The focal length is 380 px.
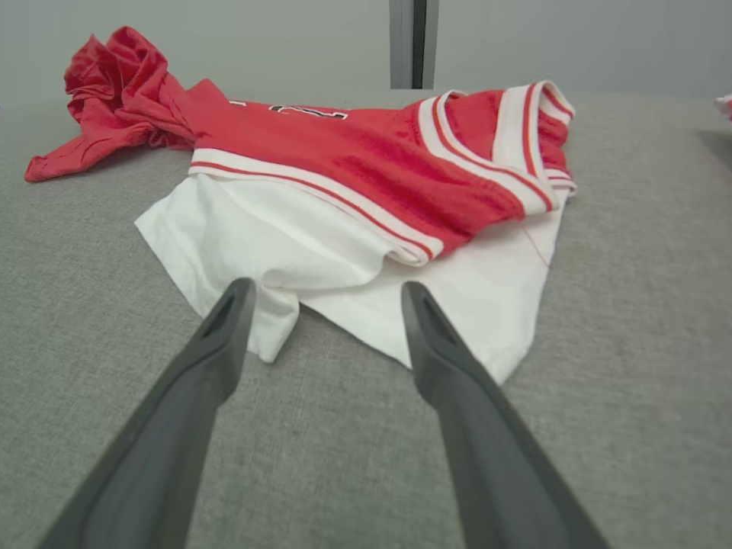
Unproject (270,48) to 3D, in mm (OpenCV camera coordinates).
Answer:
(-162, -385, 612)

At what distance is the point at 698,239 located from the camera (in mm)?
175

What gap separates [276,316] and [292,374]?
0.022 metres

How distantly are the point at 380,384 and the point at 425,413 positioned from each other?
1.8 centimetres

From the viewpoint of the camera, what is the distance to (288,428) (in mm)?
126

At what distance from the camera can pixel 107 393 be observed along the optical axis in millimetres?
137

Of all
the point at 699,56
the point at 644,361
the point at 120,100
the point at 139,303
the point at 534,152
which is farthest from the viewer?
the point at 699,56

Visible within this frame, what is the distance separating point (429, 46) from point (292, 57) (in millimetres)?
227

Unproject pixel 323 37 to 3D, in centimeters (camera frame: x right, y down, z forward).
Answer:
(-6.8, -38.2, 58.8)

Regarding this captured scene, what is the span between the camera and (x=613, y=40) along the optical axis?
51.6 cm

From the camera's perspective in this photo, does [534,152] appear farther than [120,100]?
No

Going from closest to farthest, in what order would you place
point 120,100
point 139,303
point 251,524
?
point 251,524
point 139,303
point 120,100

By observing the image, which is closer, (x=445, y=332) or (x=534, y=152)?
(x=445, y=332)

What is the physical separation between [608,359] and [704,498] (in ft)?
0.149

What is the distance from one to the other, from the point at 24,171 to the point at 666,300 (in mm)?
421

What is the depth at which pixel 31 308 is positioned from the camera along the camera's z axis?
167 mm

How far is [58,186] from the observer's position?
0.243 metres

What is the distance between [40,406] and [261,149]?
161 mm

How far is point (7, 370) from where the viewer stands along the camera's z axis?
14.7cm

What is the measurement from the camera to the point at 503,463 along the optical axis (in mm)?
64

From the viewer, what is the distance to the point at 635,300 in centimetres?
15.3

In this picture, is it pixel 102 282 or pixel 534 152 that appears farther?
pixel 534 152

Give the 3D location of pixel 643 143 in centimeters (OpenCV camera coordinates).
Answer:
(17.2, -8.1, 24.0)
